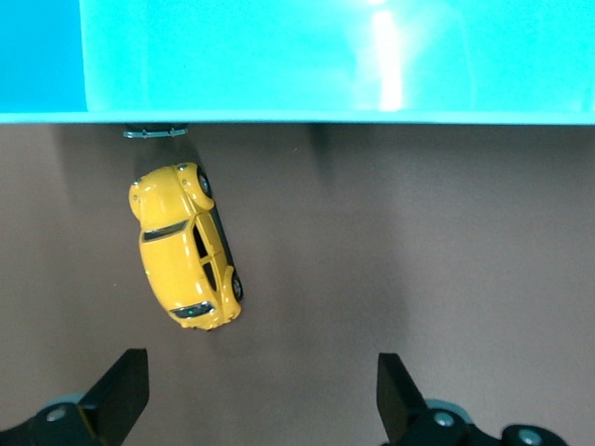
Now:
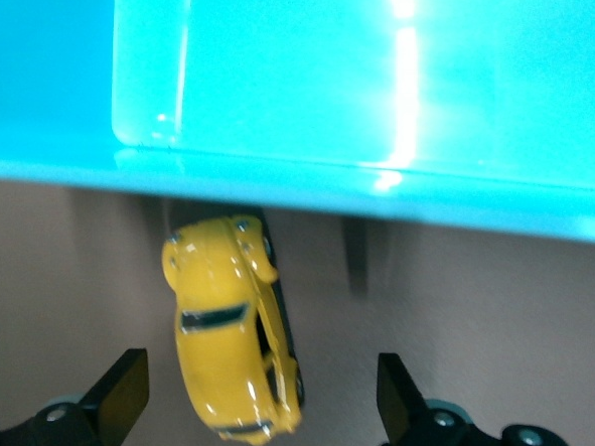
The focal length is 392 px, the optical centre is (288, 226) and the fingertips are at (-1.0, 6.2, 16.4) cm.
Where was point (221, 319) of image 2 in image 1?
[169, 232]
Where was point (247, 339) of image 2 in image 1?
[187, 243]
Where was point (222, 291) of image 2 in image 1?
[170, 213]
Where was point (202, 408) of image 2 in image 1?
[161, 296]
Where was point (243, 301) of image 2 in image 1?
[184, 219]
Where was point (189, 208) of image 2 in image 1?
[149, 163]
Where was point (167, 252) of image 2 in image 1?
[132, 192]
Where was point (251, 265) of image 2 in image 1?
[190, 195]
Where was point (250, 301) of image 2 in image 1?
[189, 219]
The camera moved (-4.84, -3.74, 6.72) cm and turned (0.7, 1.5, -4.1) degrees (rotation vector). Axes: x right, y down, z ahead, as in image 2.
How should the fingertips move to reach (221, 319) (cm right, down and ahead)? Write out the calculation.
In image 1: (169, 232)
Lens distortion: small
Corrected for the turn = (169, 232) rotated by (-0.7, -1.5, 4.1) degrees = (157, 228)
Disparity in y = 228 - 319 = -91 px
Pixels from centre = 228 - 226 = 2 px
Depth = (focal length * move down - pixels from centre * move ahead) / disparity = (392 * (-3.74) - 2 * 6.72) / (-91) = (-1466.08 - 13.44) / (-91) = -1479.52 / (-91) = 16.3 cm
Right of the camera = (x - centre x) * depth / focal length = (221 - 288) * 16.3 / 392 = -2.8 cm
Down from the camera = (y - centre y) * depth / focal length = (319 - 226) * 16.3 / 392 = 3.9 cm
From the fingertips = (right, down, depth) - fingertips = (-2.8, 3.9, 16.3) - (-1.0, 6.2, 16.4) = (-1.8, -2.3, -0.1) cm
If I closed now, would that point be between the fingertips? no
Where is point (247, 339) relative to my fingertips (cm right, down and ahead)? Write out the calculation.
In image 1: (187, 243)
Lens distortion: small
Corrected for the turn = (187, 243) rotated by (-0.7, -1.5, 4.1) degrees = (175, 240)
Disparity in y = 240 - 339 = -99 px
Pixels from centre = 240 - 226 = 14 px
Depth = (focal length * move down - pixels from centre * move ahead) / disparity = (392 * (-3.74) - 14 * 6.72) / (-99) = (-1466.08 - 94.08) / (-99) = -1560.16 / (-99) = 15.8 cm
Right of the camera = (x - centre x) * depth / focal length = (247 - 288) * 15.8 / 392 = -1.7 cm
Down from the camera = (y - centre y) * depth / focal length = (339 - 226) * 15.8 / 392 = 4.6 cm
From the fingertips = (right, down, depth) - fingertips = (-1.7, 4.6, 15.8) - (-1.0, 6.2, 16.4) = (-0.7, -1.6, -0.6) cm
If I closed now, would that point be between the fingertips? maybe
